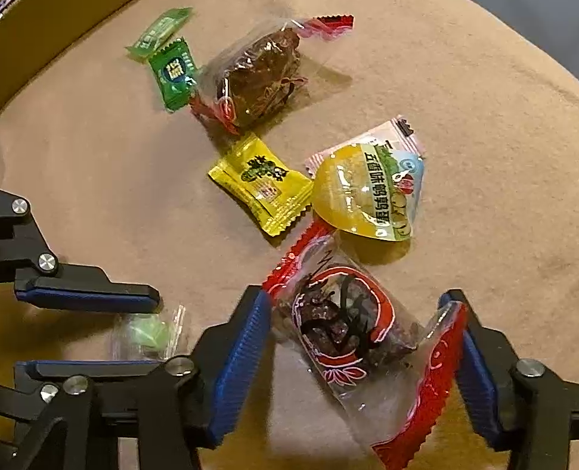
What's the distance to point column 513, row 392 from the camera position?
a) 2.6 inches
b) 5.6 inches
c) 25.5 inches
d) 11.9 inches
a

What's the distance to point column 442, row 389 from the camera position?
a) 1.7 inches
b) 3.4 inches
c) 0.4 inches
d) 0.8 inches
b

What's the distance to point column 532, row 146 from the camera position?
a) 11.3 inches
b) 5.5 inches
b

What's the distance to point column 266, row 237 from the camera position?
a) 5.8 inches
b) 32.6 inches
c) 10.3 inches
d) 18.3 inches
a

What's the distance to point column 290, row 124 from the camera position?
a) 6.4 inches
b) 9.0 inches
a

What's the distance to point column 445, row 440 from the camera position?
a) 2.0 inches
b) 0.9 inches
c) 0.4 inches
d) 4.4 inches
d

